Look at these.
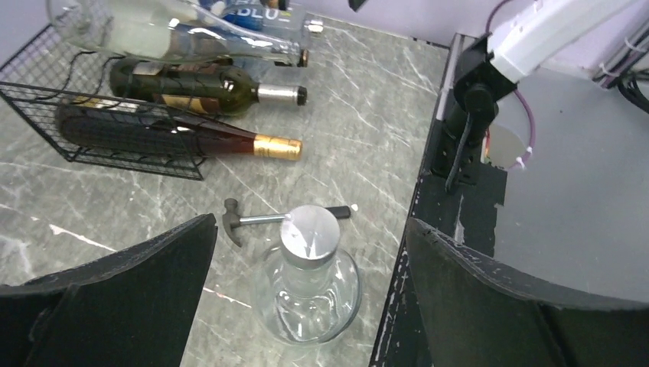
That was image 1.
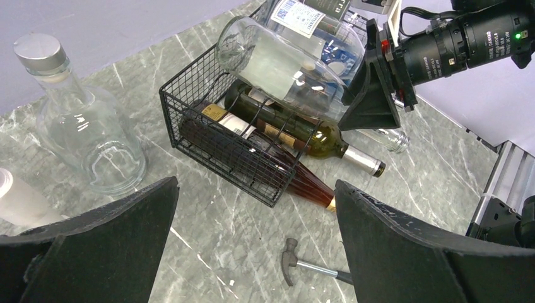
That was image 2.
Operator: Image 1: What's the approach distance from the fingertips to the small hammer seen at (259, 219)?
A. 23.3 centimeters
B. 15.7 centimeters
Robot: B
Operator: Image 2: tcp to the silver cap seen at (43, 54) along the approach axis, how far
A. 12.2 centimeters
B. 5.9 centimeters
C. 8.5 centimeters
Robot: A
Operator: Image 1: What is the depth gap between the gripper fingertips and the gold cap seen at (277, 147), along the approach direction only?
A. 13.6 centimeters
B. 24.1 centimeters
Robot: B
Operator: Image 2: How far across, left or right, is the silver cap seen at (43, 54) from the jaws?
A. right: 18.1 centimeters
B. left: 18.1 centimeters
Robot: B
